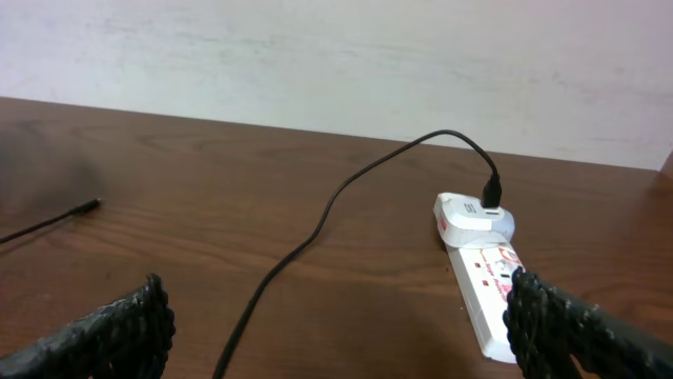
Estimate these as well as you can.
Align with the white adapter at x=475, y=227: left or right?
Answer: right
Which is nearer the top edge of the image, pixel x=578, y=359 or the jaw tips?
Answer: the jaw tips
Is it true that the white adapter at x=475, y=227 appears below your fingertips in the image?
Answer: no
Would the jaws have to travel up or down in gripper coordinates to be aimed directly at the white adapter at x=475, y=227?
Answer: down
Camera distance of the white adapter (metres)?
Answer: 0.323 meters
